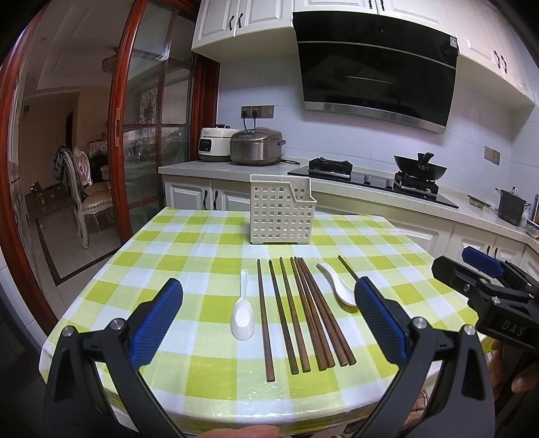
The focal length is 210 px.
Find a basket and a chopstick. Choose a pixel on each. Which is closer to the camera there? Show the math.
Basket: at (283, 206), depth ≈ 44.4 cm
Chopstick: at (304, 358), depth ≈ 20.8 cm
Depths: 20.8 < 44.4
Answer: chopstick
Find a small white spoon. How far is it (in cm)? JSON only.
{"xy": [242, 320], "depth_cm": 26.3}
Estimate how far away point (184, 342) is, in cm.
21.7
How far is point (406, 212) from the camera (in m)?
0.665
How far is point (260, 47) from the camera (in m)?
1.013
